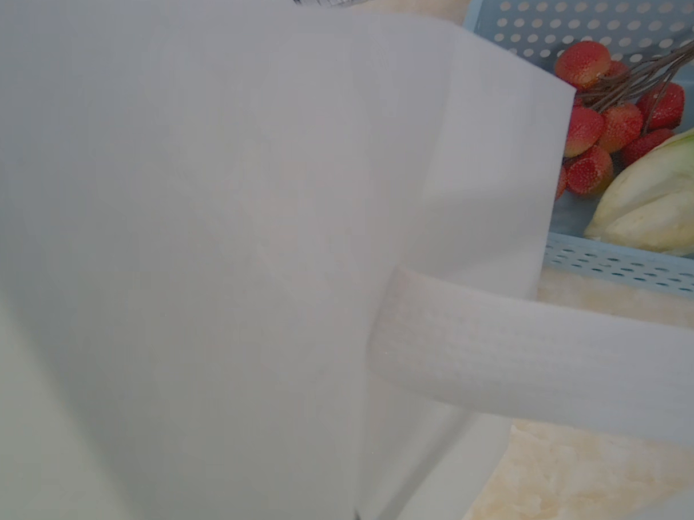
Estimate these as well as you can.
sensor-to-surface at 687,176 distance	31 cm.
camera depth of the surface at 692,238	29 cm.
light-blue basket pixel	658,276
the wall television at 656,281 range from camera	Not in view.
